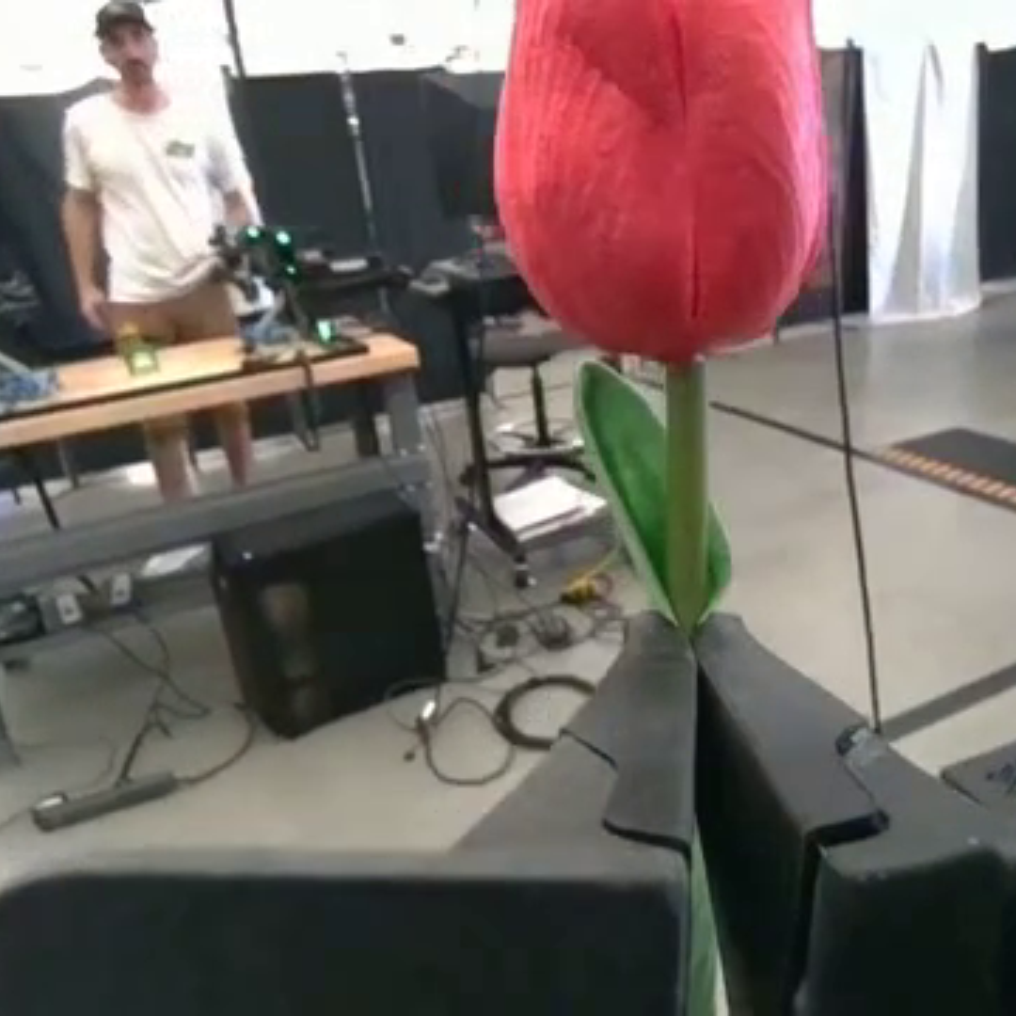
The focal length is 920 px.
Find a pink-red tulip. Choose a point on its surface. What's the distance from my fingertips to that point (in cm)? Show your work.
Where the fingertips would meet: at (687, 677), depth ≈ 11.0 cm
Pink-red tulip: at (661, 139), depth ≈ 9.0 cm
Ahead = object depth − fingertip depth = 9.0 − 11.0 = -2.0 cm
Right of the fingertips ≈ -0.4 cm
Down from the fingertips ≈ -5.6 cm
Straight-line distance = √(ahead² + right² + down²) = √((-2.0)² + (-0.4)² + (-5.6)²) = 6.0 cm
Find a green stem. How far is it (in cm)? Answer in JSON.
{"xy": [687, 376], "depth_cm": 10.2}
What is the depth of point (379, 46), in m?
3.813
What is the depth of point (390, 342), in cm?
242.2
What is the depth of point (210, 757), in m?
2.178
